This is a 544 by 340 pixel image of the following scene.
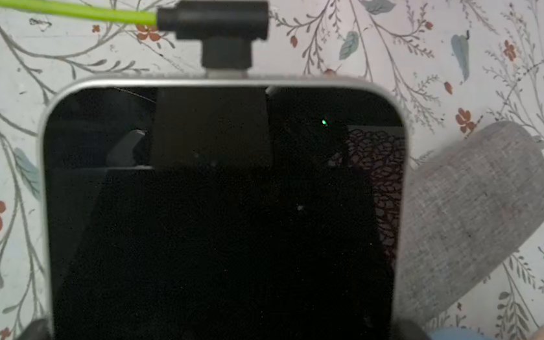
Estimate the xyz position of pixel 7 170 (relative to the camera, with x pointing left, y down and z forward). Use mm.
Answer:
(111, 0, 172)

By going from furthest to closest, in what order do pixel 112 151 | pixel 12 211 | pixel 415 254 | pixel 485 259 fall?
pixel 485 259 > pixel 415 254 > pixel 12 211 > pixel 112 151

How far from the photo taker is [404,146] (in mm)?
103

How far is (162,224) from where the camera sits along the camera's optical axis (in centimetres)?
9.4

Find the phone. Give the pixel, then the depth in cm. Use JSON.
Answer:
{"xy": [222, 243], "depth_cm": 9.8}

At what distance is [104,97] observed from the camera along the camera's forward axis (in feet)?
0.283

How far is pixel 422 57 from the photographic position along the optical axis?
0.304 meters

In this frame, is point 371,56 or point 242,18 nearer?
point 242,18

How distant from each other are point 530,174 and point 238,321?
26.2 centimetres

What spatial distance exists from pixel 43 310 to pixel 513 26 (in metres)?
0.376

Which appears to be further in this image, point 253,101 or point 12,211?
point 12,211

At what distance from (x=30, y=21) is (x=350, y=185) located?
0.535 ft

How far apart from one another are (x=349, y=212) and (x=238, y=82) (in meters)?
0.037

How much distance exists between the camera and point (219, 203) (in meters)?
0.097

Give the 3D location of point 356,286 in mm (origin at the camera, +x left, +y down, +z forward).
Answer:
(-18, 23, 105)

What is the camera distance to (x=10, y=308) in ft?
0.560

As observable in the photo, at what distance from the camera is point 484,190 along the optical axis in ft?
0.926

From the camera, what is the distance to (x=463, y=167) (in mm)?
281
